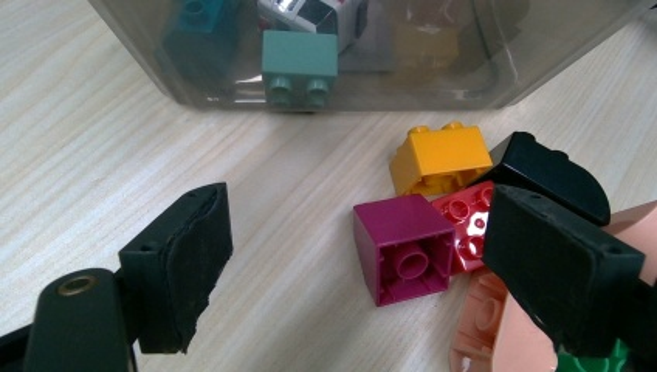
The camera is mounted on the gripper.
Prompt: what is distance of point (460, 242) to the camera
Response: Around 13.6 centimetres.

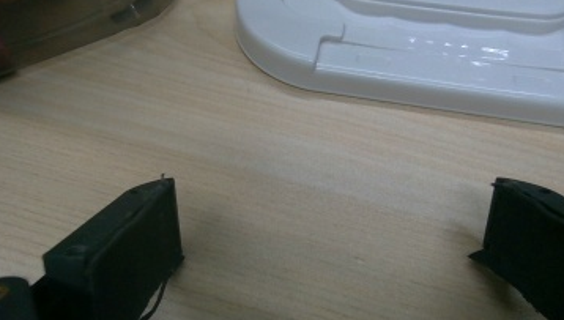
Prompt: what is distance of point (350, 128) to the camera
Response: Around 11.8 centimetres.

